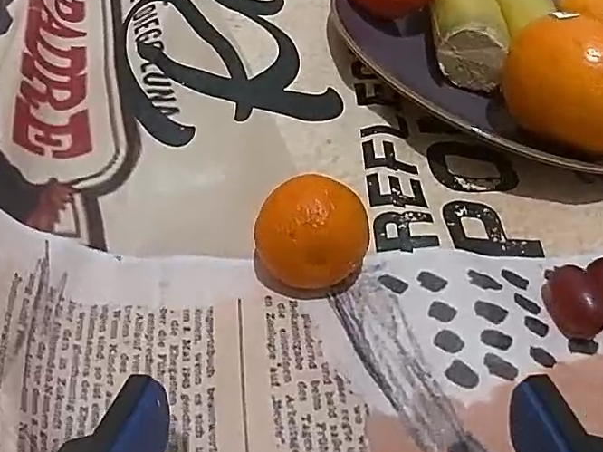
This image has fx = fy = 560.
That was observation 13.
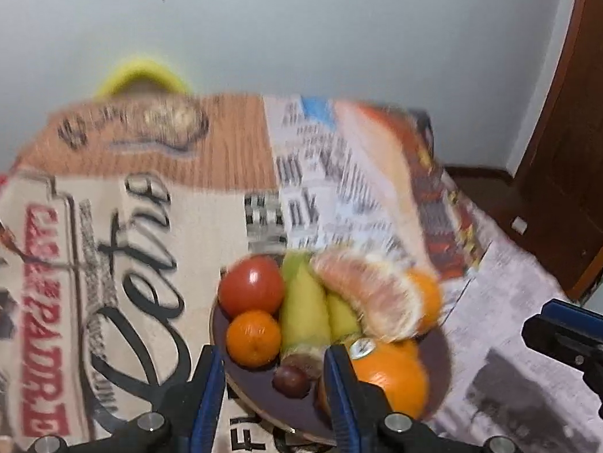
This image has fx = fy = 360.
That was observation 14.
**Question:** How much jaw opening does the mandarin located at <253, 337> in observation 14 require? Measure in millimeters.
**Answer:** About 36 mm.

